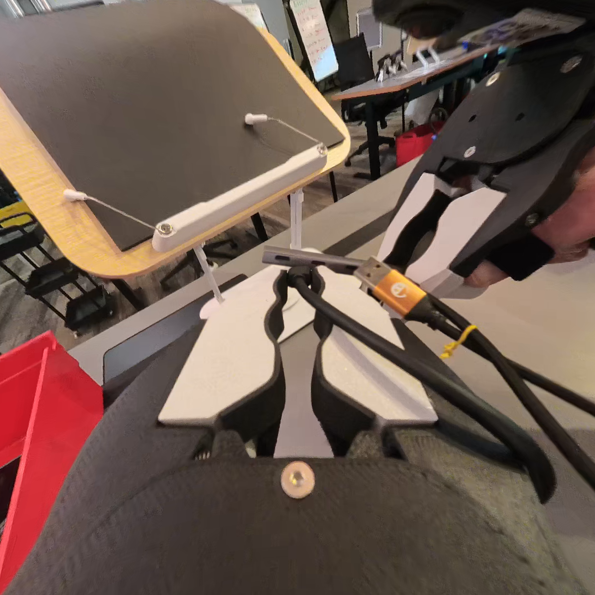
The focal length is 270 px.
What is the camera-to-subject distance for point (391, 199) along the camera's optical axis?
558 mm

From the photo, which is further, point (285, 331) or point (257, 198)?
point (285, 331)

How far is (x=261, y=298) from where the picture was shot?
0.103 metres

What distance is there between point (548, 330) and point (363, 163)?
315.3 cm

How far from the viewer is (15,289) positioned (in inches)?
113.83

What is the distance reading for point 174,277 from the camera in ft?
7.018

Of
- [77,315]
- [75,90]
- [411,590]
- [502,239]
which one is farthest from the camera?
[77,315]

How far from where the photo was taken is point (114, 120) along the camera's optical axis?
0.867 feet

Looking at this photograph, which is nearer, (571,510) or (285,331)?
(571,510)

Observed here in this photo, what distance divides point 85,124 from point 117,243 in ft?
0.423

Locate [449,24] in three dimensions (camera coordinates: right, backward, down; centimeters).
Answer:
(6.1, -10.5, -10.9)

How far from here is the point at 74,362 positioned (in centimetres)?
32.4

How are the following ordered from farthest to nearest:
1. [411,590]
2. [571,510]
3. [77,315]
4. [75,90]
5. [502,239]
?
[77,315]
[75,90]
[571,510]
[502,239]
[411,590]

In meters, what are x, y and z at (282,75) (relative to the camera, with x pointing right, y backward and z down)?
(-0.019, -0.335, -0.280)

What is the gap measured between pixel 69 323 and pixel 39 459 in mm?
2067

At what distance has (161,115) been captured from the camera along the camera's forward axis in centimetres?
27.9

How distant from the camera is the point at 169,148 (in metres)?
0.270

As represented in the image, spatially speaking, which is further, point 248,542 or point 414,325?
point 414,325

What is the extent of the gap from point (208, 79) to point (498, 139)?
322 mm

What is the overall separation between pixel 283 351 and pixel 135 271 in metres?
0.180

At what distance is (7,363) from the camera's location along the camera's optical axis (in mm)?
300

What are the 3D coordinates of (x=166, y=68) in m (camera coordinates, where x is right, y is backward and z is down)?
(-0.148, -0.300, -0.259)

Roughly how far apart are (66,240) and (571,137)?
0.331 m
